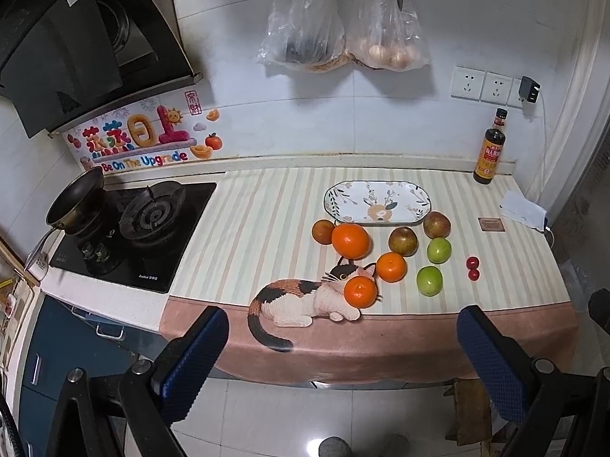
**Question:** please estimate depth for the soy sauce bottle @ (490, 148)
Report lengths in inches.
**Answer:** 26.8 in

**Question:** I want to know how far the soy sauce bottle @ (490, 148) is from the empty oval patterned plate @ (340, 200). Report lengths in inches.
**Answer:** 17.8 in

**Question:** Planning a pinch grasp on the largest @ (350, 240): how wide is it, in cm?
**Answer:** 7.6 cm

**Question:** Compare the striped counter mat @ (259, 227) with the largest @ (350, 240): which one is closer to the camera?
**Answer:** the largest

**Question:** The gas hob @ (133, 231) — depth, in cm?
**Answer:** 64.4 cm

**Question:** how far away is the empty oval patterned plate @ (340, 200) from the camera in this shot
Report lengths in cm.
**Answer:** 72.4 cm

